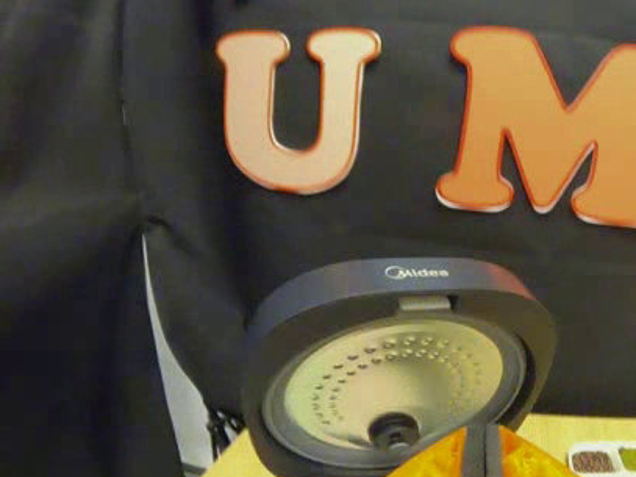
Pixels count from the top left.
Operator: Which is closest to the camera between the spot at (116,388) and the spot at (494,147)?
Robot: spot at (494,147)
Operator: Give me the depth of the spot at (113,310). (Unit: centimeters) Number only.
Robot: 100.1
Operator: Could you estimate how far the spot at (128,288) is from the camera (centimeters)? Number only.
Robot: 104.7
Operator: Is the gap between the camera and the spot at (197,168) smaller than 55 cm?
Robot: Nope
